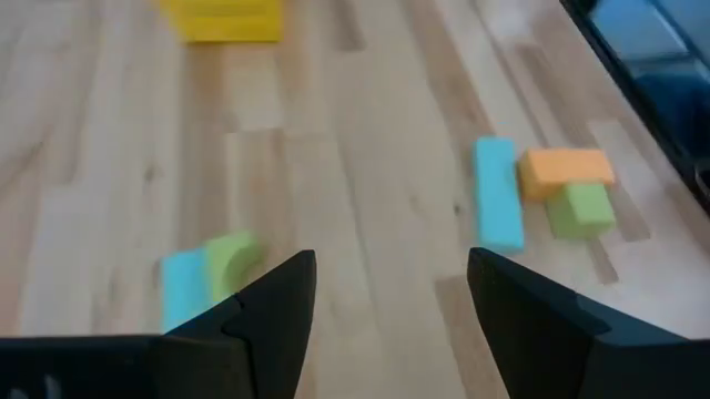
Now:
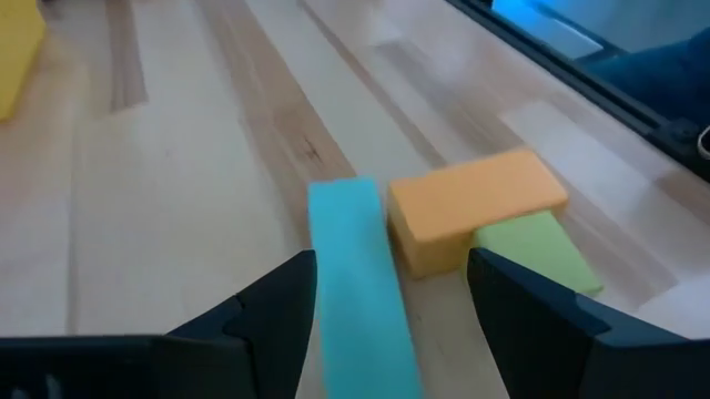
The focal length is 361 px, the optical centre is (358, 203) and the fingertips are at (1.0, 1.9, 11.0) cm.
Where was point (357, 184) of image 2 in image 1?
[503, 144]
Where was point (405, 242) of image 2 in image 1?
[526, 181]
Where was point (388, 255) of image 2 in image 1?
[515, 187]
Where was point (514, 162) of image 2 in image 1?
[593, 157]
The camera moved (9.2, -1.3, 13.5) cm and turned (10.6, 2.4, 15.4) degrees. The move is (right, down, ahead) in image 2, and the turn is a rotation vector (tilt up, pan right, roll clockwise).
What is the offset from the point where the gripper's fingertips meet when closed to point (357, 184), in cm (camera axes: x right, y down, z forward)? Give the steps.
Match in image 1: (503, 144)
Lens distortion: small
With the camera's turn undone = (503, 144) rotated by (-10.6, -2.4, -15.4) degrees = (472, 178)
Disparity in x = 472 - 357 = 115 px
Pixels from centre = 472 - 358 = 114 px
Depth = (focal length * move right - pixels from centre * move ahead) / disparity = (361 * 9.2 - 114 * 13.5) / 115 = (3321.2 - 1539) / 115 = 1782.2 / 115 = 15.5 cm
Right of the camera = (x - centre x) * depth / focal length = (357 - 358) * 15.5 / 361 = 0.0 cm
Down from the camera = (y - centre y) * depth / focal length = (184 - 203) * 15.5 / 361 = -0.8 cm
From the fingertips = (right, down, depth) - fingertips = (0.0, -0.8, 15.5) - (1.0, 1.9, 11.0) = (-1.0, -2.7, 4.5) cm
Between the fingers? no
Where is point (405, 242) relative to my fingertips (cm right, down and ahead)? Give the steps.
Match in image 1: (526, 181)
Lens distortion: small
With the camera's turn undone = (526, 181) rotated by (-10.6, -2.4, -15.4) degrees = (505, 206)
Disparity in x = 505 - 405 = 100 px
Pixels from centre = 505 - 358 = 147 px
Depth = (focal length * move right - pixels from centre * move ahead) / disparity = (361 * 9.2 - 147 * 13.5) / 100 = (3321.2 - 1984.5) / 100 = 1336.7 / 100 = 13.4 cm
Right of the camera = (x - centre x) * depth / focal length = (405 - 358) * 13.4 / 361 = 1.7 cm
Down from the camera = (y - centre y) * depth / focal length = (242 - 203) * 13.4 / 361 = 1.4 cm
From the fingertips = (right, down, depth) - fingertips = (1.7, 1.4, 13.4) - (1.0, 1.9, 11.0) = (0.7, -0.5, 2.4) cm
Between the fingers? no
